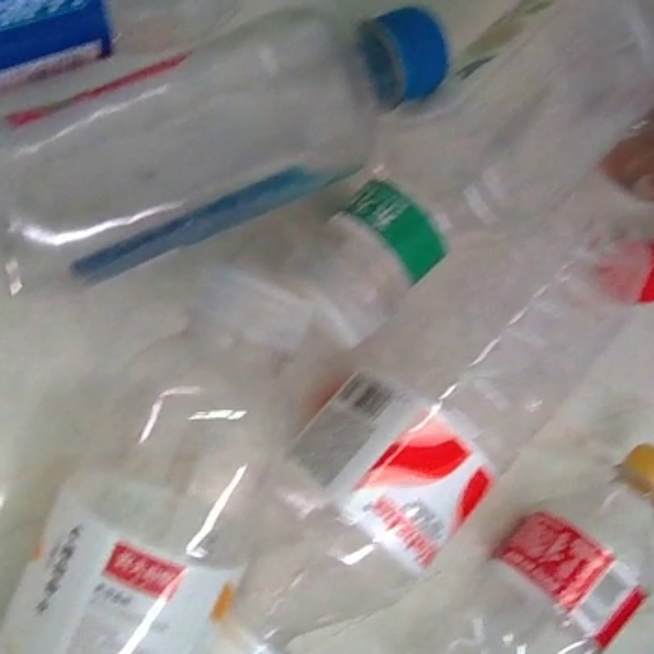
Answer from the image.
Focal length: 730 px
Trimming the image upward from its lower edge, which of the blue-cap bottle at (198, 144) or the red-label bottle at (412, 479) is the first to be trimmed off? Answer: the red-label bottle
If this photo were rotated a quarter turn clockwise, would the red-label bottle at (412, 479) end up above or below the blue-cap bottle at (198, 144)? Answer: below
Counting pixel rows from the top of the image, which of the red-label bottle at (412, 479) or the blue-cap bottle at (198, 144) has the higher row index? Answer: the red-label bottle
